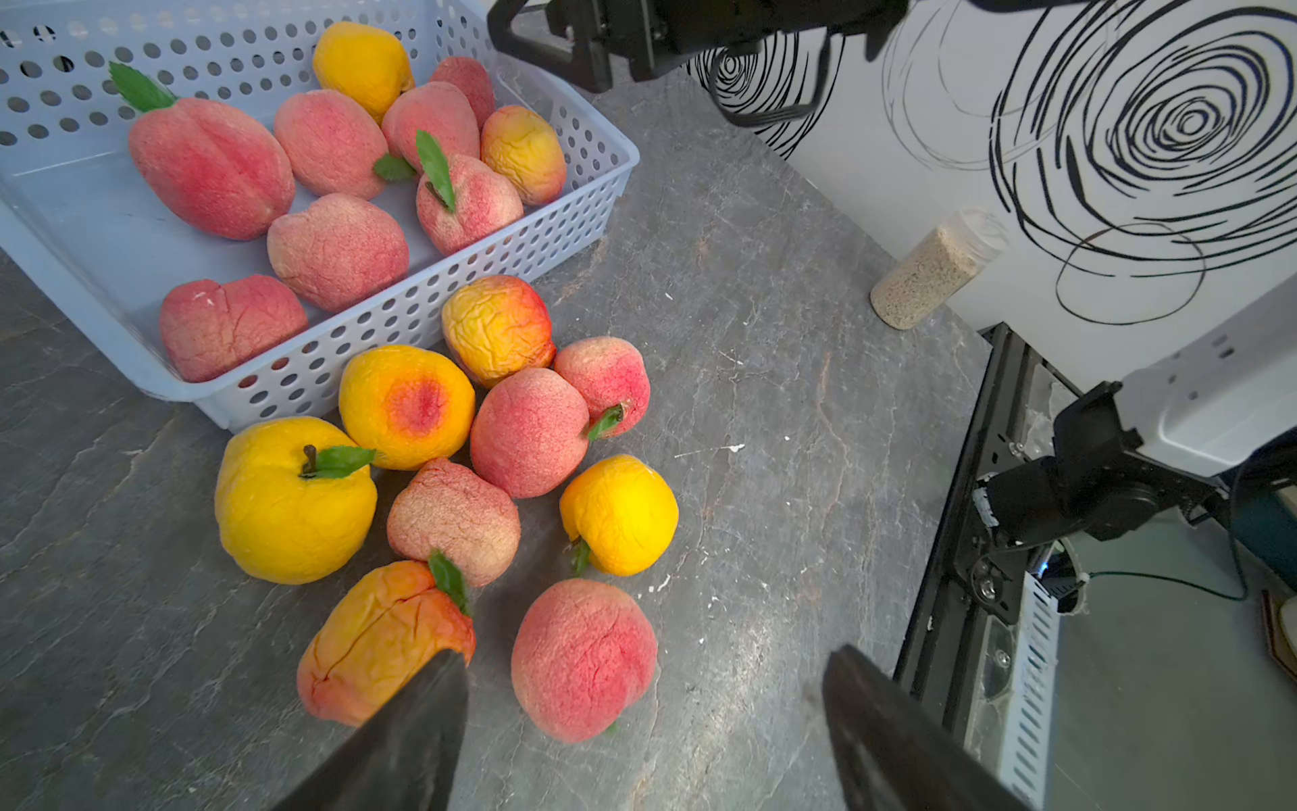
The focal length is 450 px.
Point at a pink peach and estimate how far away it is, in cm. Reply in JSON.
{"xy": [209, 159], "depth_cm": 26.4}
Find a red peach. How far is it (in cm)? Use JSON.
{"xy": [218, 325], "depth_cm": 23.2}
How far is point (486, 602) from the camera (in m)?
0.268
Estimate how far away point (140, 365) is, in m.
0.190
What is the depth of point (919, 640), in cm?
36.0
